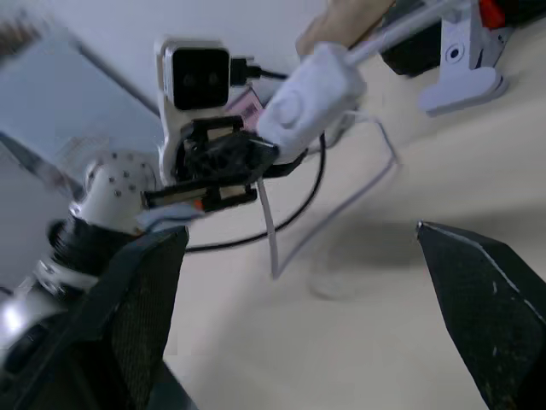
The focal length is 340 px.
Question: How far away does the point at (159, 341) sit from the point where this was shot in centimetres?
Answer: ~7.8 centimetres

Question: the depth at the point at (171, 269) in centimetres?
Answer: ~8.8 centimetres

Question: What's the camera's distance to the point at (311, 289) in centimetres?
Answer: ~30.4 centimetres

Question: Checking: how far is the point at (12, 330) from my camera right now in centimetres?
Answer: ~25.4 centimetres

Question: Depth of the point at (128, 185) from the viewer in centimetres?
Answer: ~28.3 centimetres

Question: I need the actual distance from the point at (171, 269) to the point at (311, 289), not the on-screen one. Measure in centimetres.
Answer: ~23.3 centimetres

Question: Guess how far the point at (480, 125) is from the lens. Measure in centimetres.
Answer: ~28.1 centimetres

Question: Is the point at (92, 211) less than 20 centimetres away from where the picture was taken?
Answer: No

